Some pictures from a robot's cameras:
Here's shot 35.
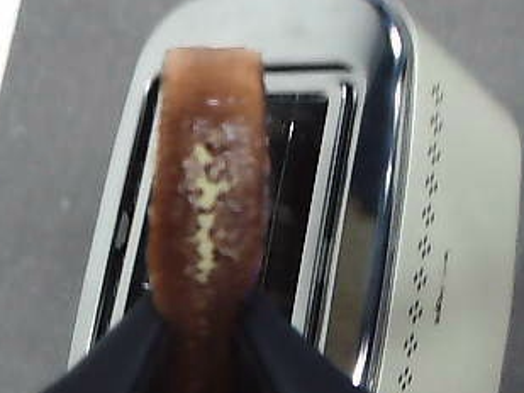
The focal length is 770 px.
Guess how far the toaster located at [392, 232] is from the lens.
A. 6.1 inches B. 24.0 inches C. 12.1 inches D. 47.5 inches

C

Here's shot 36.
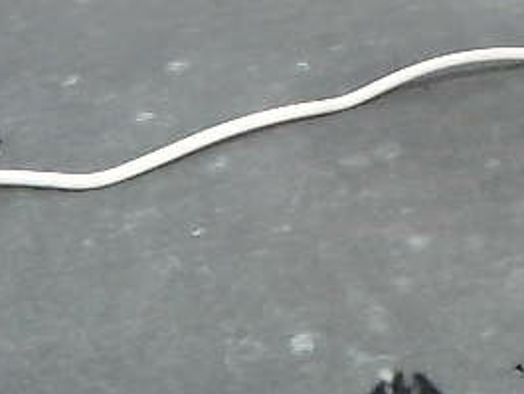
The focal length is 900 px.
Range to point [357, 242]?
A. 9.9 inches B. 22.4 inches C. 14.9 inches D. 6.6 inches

C

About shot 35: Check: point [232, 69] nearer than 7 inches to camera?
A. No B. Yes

B

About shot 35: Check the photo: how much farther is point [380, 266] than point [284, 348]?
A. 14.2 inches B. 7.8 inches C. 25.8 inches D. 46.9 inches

B

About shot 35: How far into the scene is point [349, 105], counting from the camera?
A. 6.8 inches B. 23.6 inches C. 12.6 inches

C

